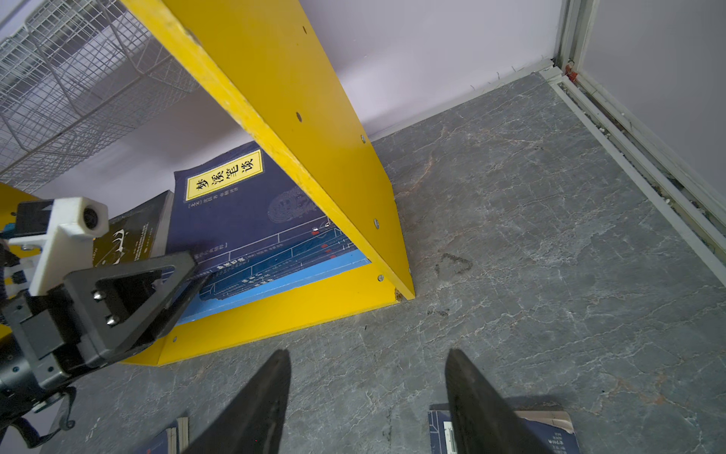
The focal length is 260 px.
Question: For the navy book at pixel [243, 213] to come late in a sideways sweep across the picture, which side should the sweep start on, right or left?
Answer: right

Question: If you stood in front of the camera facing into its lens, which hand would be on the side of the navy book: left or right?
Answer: right

